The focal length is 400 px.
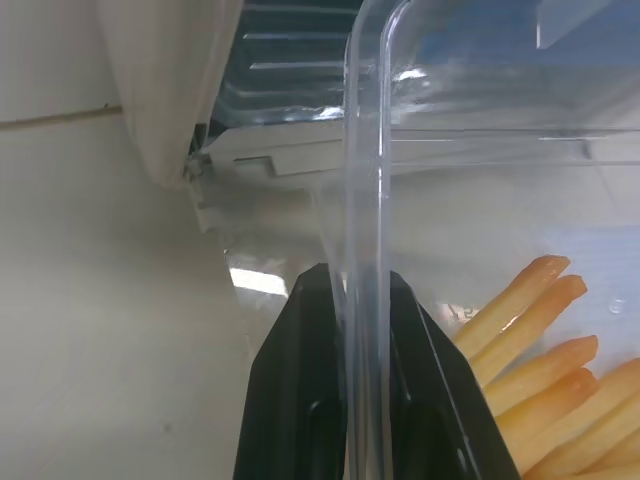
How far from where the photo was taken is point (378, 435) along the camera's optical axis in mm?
66

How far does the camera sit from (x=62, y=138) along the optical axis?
0.145 m

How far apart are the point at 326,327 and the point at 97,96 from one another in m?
0.139

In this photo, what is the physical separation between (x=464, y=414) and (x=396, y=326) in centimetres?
1.7

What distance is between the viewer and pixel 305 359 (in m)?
0.063

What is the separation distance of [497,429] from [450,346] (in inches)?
0.58

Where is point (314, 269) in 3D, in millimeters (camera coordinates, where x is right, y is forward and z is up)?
(-1, 82, -6)

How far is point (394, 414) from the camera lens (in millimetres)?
62

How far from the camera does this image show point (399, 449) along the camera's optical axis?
0.062 metres

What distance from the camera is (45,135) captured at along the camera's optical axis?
144mm

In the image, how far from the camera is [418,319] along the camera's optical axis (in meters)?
0.072

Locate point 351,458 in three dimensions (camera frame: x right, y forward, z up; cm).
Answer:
(0.5, 6.7, -3.7)

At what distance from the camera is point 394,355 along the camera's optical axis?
0.065m

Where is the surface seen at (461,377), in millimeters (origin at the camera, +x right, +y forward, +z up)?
(23, 63, -22)

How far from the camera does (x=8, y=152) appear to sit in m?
0.140

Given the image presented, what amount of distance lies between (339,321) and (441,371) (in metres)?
0.019
